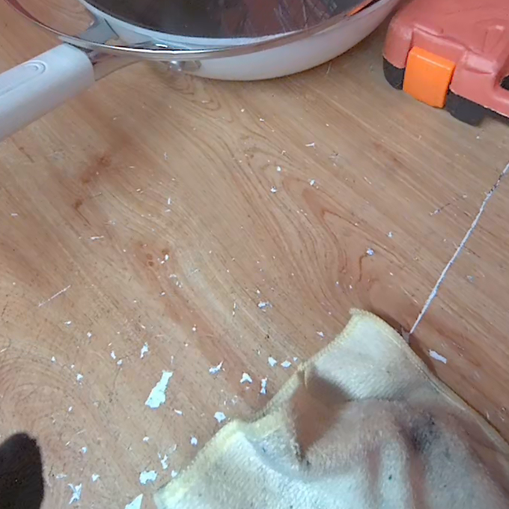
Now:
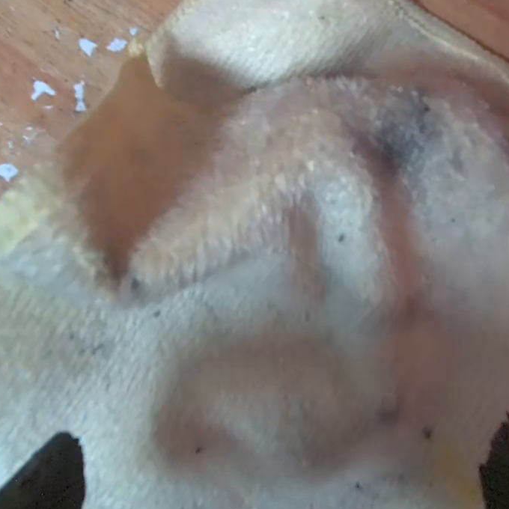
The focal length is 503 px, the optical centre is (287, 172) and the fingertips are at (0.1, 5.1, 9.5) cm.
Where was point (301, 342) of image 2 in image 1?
out of view
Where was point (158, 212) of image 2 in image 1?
[316, 438]
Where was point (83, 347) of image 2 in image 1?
out of view
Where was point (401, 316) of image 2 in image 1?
out of view
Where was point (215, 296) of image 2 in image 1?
[323, 502]
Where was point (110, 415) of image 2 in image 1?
out of view
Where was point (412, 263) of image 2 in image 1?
[423, 508]
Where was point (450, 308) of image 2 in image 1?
out of view
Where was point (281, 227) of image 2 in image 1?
[365, 458]
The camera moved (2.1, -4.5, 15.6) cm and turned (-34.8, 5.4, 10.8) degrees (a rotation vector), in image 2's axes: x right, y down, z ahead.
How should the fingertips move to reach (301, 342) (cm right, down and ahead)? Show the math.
Match in image 1: out of view, so can't triangulate
Depth ≈ 11.8 cm
Right of the camera ≈ 0.3 cm
Down from the camera ≈ 3.7 cm
From the fingertips = (right, down, depth) − fingertips = (0.3, 3.7, 11.8) − (0.1, 5.1, 9.5) = (0.2, -1.4, 2.3) cm
Would closing now pinch that exact spot? no
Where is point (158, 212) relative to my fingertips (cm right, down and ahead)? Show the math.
Match in image 1: (316, 438)
Lens distortion: small
With the camera's turn undone = (316, 438) rotated by (34.8, -5.4, -10.8) degrees = (283, 108)
Disparity in x = 283 − 158 = 125 px
Pixels from centre = 283 − 287 = -4 px
Depth = (focal length × move right − pixels from centre × move ahead) / disparity = (503 × 2.1 − (-4) × 15.6) / 125 = (1056.3 − (-62.4)) / 125 = 1118.7 / 125 = 8.9 cm
Right of the camera = (x − centre x) × depth / focal length = (158 − 287) × 8.9 / 503 = -2.3 cm
Down from the camera = (y − centre y) × depth / focal length = (212 − 172) × 8.9 / 503 = 0.7 cm
From the fingertips = (right, down, depth) − fingertips = (-2.3, 0.7, 8.9) − (0.1, 5.1, 9.5) = (-2.4, -4.4, -0.6) cm
Would closing now pinch that exact spot? no
